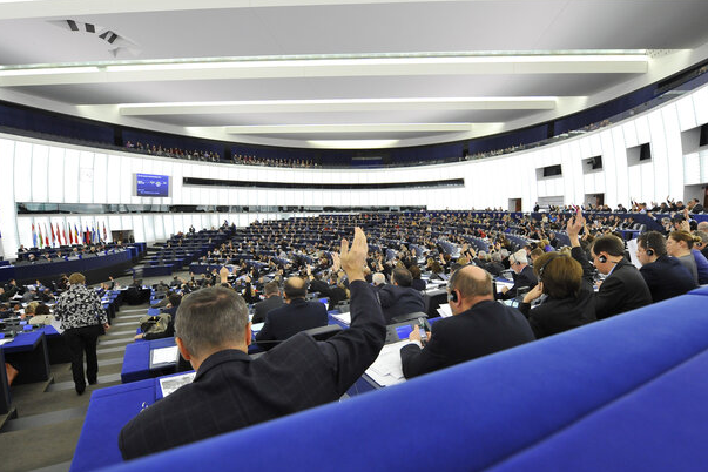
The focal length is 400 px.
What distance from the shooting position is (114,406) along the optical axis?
7.08 feet

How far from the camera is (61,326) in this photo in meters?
6.18

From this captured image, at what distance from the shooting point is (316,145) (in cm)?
4038

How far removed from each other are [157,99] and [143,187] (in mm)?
7455

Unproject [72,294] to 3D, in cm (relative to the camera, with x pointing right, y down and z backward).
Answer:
(-408, 88, -620)

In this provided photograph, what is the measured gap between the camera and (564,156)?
23.8m

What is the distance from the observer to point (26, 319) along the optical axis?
7901 mm

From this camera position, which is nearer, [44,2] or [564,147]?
[44,2]

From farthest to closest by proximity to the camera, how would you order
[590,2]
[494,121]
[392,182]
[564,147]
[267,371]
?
[392,182]
[494,121]
[564,147]
[590,2]
[267,371]

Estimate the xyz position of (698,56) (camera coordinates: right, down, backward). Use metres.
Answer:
(13.66, -7.08, -15.02)

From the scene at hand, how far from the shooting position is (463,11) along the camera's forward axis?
12938 mm

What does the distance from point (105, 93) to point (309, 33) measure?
13.7 m

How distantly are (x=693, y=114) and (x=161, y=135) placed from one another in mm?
32383

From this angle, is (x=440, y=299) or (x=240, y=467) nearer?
(x=240, y=467)

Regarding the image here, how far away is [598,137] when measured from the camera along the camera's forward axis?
67.3 feet

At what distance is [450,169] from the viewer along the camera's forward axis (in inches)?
1380

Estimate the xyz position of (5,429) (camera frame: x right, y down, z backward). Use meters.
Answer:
(-3.93, 2.21, -4.79)

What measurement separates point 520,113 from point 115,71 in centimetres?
2348

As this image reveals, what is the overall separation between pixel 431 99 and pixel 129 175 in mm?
20364

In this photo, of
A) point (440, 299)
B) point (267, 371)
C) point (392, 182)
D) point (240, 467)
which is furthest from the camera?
point (392, 182)

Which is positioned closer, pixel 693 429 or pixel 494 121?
pixel 693 429

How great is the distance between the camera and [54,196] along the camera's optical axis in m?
23.7

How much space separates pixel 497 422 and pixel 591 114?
27511 millimetres
